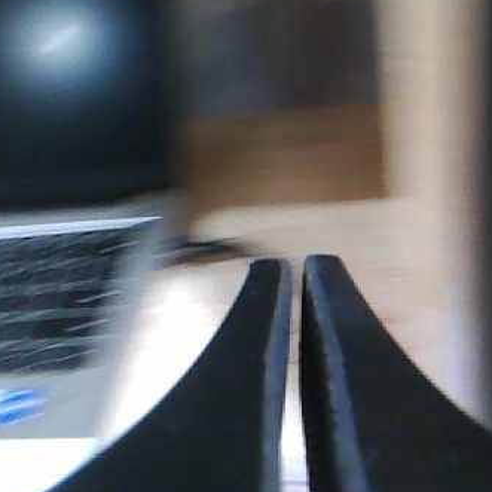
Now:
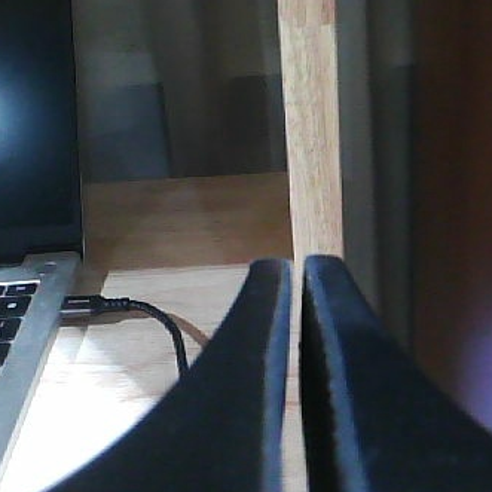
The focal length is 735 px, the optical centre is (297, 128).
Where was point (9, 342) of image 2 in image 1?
[108, 289]
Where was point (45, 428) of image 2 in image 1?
[149, 375]
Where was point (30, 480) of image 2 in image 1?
hidden
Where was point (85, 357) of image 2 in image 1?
[186, 302]
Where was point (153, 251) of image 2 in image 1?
[251, 191]
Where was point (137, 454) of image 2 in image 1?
on the gripper
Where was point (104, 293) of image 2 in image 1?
[203, 235]
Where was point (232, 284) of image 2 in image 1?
[332, 227]
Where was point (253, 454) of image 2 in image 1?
on the gripper
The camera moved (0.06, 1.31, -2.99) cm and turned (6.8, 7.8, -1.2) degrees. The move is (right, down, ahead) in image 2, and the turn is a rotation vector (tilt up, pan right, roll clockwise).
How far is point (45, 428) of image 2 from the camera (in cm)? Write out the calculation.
Same point in image 1: (149, 375)
Lens distortion: small
With the camera's turn undone = (149, 375) rotated by (-6.8, -7.8, 1.2) degrees = (24, 484)
Disparity in y = 484 - 428 = 56 px
Pixels from centre = 484 - 128 = 356 px
Depth = (focal length * move down - pixels from centre * move ahead) / disparity = (735 * 1.31 - 356 * (-2.99)) / 56 = (962.85 - (-1064.44)) / 56 = 2027.29 / 56 = 36.2 cm
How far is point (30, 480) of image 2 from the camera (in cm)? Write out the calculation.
Same point in image 1: hidden, so can't triangulate
Estimated depth: about 32.4 cm
